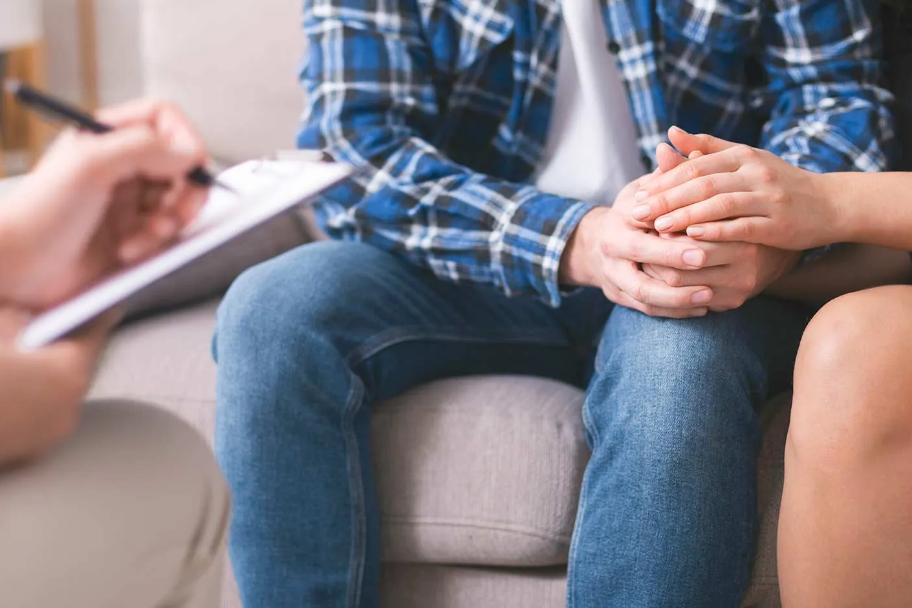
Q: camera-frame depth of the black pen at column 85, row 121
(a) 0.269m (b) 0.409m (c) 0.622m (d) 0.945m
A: (d)
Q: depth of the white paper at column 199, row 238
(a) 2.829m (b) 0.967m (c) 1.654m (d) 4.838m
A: (b)
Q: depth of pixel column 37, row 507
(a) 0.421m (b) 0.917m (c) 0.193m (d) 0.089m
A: (b)
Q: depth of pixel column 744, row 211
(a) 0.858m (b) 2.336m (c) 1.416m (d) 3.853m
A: (c)
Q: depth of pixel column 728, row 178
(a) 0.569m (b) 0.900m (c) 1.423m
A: (c)
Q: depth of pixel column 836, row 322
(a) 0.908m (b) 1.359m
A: (b)
